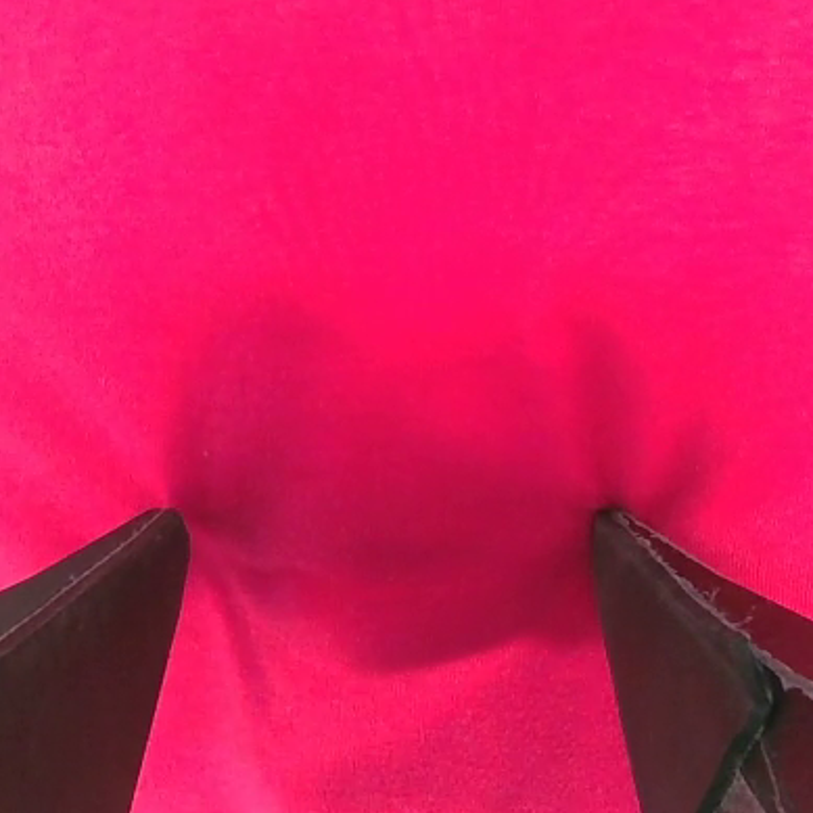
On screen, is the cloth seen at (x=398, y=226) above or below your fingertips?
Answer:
above
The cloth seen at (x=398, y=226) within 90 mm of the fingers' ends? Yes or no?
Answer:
yes
